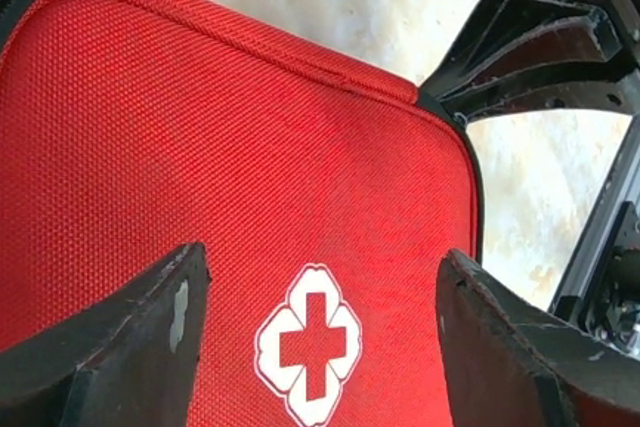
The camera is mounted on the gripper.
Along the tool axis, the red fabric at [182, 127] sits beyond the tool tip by 3in.
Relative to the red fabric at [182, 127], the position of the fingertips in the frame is lower.
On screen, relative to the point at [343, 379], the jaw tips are higher.
